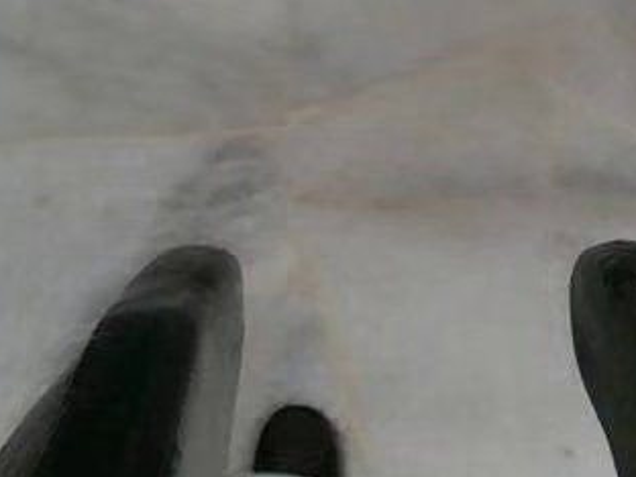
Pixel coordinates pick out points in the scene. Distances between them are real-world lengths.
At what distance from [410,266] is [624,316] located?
619 millimetres

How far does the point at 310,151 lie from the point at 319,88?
62mm

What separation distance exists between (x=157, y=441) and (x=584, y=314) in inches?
2.14

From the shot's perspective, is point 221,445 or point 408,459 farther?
point 408,459

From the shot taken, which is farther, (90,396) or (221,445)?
(221,445)

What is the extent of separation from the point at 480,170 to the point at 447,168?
28 mm

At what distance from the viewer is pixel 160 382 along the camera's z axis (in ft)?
0.213

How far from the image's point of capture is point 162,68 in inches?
28.76

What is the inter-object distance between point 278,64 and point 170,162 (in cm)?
13.0

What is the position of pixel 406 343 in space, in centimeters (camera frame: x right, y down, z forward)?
(7.0, 8.4, 67.7)

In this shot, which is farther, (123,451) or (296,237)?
(296,237)

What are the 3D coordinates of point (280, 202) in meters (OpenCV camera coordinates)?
(-0.034, -0.031, 0.700)

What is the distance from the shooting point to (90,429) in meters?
0.061

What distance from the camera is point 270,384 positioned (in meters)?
0.673

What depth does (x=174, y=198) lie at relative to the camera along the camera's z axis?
704 mm

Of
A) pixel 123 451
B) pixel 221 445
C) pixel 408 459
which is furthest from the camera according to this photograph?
pixel 408 459

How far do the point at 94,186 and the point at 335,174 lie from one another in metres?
0.209

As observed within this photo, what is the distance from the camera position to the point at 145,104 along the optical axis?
723 millimetres

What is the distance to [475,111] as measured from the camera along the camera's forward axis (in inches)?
29.00

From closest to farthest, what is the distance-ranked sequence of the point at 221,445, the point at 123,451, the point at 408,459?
1. the point at 123,451
2. the point at 221,445
3. the point at 408,459

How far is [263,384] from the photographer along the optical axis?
0.674 m

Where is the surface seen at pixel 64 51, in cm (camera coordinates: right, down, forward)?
(-23.4, -17.2, 74.6)

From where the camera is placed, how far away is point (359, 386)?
2.199 ft
